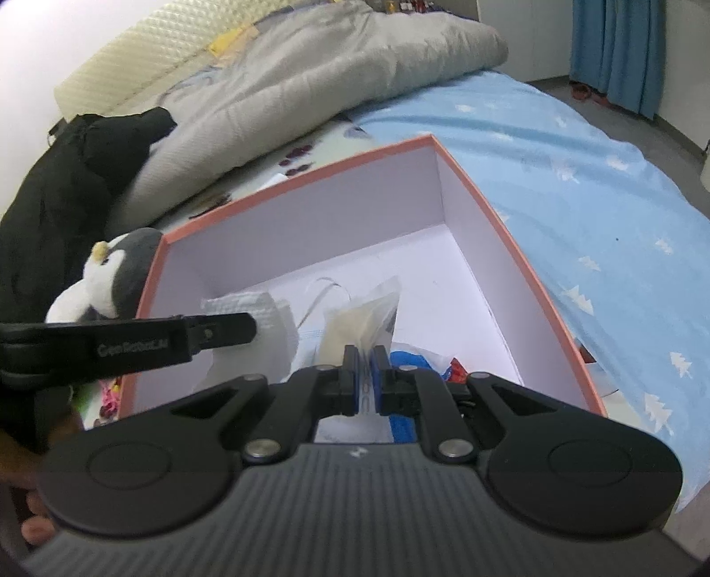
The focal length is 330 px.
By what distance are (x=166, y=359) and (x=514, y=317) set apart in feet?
0.74

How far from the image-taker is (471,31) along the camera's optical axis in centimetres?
58.1

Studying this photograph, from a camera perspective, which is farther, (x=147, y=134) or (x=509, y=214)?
(x=147, y=134)

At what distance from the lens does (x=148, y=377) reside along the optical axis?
0.764 ft

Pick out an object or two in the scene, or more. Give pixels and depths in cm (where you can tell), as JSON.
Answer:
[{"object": "blue packet", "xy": [410, 358]}, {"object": "blue sheet", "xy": [598, 199], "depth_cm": 33.1}, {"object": "box", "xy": [310, 174], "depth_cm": 30.4}, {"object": "grey duvet", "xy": [310, 88], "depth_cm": 50.7}, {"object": "grey-and-white penguin plush", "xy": [115, 270], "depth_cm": 34.1}]

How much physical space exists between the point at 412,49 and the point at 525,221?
447mm

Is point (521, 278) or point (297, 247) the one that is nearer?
point (521, 278)

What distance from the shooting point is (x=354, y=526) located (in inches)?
1.48

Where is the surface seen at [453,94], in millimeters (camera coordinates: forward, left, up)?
(573, -187, 363)

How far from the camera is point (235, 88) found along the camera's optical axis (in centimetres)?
65.4

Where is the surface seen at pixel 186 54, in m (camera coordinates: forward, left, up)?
(1.247, 0.905, 1.144)

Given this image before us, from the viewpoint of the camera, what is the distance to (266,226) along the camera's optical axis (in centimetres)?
33.3

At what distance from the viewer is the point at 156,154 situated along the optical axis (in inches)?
18.97

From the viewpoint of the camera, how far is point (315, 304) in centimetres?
35.2

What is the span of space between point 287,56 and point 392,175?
0.60 meters

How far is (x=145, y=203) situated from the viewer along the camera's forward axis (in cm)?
48.0

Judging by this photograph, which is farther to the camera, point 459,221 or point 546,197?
point 546,197

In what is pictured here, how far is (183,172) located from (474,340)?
0.51m
